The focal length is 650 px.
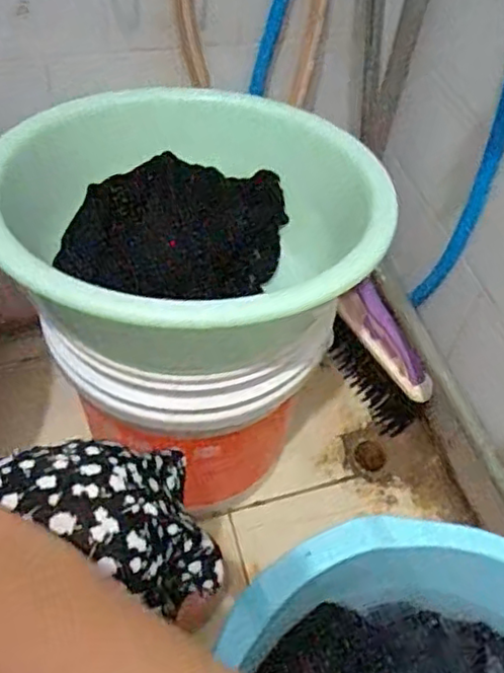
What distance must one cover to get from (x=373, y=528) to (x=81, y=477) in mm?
224

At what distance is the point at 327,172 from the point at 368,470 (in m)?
0.441

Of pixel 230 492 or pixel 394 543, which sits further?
pixel 230 492

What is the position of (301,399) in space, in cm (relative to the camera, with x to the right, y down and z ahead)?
(7.5, 9.4, 99.4)

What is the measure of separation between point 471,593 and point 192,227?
1.334 feet

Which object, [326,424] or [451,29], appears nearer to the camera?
[451,29]

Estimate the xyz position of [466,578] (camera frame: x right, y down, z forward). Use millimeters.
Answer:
(164, 183, 510)

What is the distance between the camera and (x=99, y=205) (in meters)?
0.610

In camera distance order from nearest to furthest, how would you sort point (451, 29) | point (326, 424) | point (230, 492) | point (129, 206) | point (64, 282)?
point (64, 282)
point (129, 206)
point (451, 29)
point (230, 492)
point (326, 424)

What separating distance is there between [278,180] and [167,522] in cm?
44.1

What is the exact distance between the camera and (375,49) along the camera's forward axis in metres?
0.712

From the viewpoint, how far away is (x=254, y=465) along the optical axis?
32.64 inches

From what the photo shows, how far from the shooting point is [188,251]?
0.661 m

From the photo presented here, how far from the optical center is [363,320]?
89.8 centimetres

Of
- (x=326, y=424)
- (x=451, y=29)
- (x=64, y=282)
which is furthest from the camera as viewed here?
(x=326, y=424)

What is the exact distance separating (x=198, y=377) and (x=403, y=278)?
0.391 metres

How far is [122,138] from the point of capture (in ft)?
2.131

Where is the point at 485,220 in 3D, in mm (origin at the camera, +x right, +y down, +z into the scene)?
(256, -127, 696)

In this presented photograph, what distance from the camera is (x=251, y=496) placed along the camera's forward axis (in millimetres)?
900

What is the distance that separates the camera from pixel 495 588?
0.510 metres

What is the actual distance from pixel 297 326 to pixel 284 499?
1.294ft

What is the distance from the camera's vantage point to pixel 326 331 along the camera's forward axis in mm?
648

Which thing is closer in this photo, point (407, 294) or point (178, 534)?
point (178, 534)
